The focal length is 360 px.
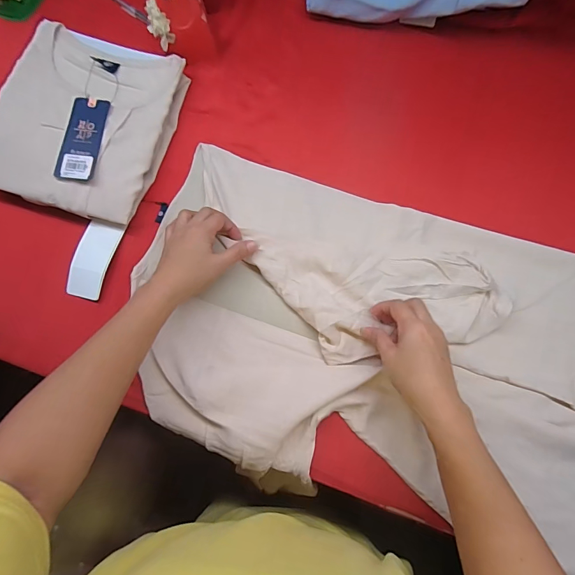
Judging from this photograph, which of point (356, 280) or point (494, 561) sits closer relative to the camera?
point (494, 561)

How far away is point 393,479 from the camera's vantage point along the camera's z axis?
40.3 centimetres

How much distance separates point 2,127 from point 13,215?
111 millimetres

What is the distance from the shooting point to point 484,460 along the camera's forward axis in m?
0.318

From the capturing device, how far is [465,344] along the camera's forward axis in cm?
43.5

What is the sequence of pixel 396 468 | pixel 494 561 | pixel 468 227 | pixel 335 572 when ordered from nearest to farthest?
pixel 335 572
pixel 494 561
pixel 396 468
pixel 468 227

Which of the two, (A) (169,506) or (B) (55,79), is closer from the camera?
(B) (55,79)

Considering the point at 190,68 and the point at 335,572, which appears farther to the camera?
the point at 190,68

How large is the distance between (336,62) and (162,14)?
250mm

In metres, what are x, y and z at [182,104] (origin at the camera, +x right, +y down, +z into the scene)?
(-0.151, -0.262, 0.523)

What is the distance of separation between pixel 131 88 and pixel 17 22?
248 mm

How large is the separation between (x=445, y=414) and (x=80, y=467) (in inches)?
12.87

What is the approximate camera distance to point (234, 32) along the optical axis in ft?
1.841

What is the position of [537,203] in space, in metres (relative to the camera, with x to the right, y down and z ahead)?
(0.359, -0.120, 0.523)

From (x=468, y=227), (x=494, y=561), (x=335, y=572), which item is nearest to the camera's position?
(x=335, y=572)

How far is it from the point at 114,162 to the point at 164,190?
0.219 feet

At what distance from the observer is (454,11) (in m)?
0.503

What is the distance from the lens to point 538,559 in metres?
0.282

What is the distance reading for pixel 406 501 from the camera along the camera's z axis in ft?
1.298

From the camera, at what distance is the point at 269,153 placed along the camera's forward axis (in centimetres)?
51.6

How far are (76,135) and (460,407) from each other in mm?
541

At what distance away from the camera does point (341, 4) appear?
0.530 m

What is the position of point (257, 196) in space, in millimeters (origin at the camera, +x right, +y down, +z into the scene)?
(-41, -123, 490)
